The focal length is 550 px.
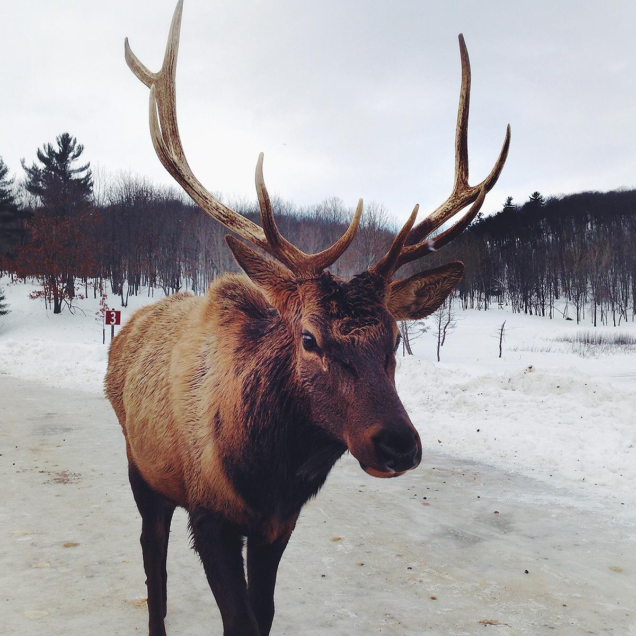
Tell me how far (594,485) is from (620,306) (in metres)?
47.1

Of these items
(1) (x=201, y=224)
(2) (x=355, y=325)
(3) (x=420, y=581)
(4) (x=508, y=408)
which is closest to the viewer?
(2) (x=355, y=325)

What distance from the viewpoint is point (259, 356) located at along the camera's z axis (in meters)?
2.63

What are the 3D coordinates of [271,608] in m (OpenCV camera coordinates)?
(-0.24, 1.48, 2.82)

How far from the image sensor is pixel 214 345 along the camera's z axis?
9.62 ft

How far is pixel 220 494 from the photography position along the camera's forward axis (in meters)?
2.52

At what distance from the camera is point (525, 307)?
2127 inches

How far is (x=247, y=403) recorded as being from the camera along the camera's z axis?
2535 mm

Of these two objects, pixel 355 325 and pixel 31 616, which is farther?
pixel 31 616

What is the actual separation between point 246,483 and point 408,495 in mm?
3795

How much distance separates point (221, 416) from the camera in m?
2.61

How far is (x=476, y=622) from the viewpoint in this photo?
3.31m

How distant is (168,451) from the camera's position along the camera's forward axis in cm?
289

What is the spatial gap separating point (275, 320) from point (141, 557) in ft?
8.41

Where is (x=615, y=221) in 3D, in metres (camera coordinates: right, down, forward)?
(31.26, -10.16, 58.16)

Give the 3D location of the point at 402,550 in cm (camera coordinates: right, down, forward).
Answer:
(68, 186, 443)

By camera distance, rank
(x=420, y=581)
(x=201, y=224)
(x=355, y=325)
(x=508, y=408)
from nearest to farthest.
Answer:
(x=355, y=325) → (x=420, y=581) → (x=508, y=408) → (x=201, y=224)

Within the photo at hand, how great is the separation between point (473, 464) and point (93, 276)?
3411cm

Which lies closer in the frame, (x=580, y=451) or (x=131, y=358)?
(x=131, y=358)

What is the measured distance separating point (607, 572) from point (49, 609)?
3.78 meters

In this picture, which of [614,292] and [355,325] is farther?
[614,292]

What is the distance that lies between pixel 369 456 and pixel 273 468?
601 millimetres

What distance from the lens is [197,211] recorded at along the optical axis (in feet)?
135
